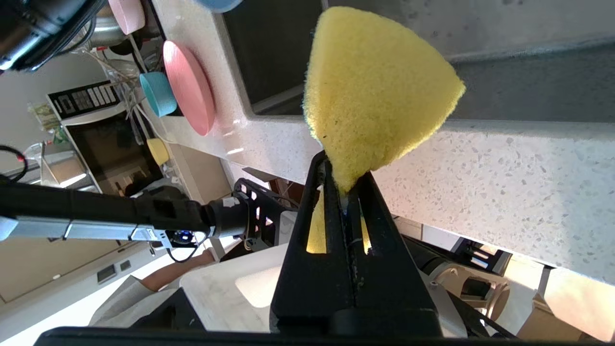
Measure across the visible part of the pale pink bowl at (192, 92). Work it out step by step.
Physical span ≈ 19.1 cm
Endpoints: (173, 41), (207, 132)
Span in pixels = √((207 − 173)² + (132 − 41)²) = 97 px
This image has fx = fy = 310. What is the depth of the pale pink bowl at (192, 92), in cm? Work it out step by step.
Distance = focal length × physical span / span in pixels = 310 × 19.1 / 97 = 61.0 cm
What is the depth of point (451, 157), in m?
0.254
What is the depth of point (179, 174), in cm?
145.2
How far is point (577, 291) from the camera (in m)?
0.911
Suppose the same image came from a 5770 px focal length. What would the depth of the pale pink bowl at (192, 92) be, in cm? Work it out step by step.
Distance = focal length × physical span / span in pixels = 5770 × 19.1 / 97 = 1136.2 cm
